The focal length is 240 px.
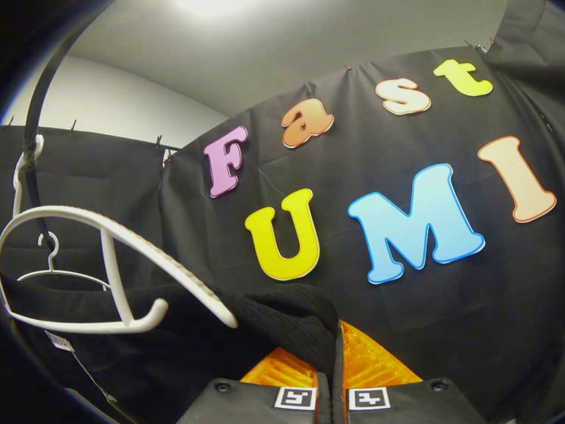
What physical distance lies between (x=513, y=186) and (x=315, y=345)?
675 mm

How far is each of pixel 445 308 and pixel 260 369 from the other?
1.812 feet

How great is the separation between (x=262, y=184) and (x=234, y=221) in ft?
0.649

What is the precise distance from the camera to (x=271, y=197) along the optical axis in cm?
85.8

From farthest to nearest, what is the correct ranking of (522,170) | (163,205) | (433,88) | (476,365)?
(163,205) > (433,88) > (522,170) > (476,365)

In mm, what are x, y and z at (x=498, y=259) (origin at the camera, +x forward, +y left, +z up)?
(375, -512, -127)

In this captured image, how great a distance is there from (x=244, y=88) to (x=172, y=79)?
2.902 feet

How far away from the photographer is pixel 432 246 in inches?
19.51

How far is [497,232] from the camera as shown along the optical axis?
39.6 cm

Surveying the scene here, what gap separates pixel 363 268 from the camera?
588mm

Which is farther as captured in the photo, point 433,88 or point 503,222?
point 433,88

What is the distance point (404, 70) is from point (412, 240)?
811 millimetres

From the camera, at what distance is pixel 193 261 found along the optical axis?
0.988 m

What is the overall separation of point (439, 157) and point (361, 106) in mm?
386

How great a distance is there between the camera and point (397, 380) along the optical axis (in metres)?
0.063

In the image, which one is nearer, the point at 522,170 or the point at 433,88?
the point at 522,170

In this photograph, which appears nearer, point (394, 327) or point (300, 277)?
point (394, 327)

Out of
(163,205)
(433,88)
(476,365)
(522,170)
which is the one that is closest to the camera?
(476,365)

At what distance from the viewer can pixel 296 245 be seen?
0.741m

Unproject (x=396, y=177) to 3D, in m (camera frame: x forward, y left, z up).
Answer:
(0.617, -0.324, 0.117)

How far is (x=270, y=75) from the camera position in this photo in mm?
2187

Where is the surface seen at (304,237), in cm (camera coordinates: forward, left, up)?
(73.1, -6.8, -9.0)

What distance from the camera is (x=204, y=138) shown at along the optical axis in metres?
1.224
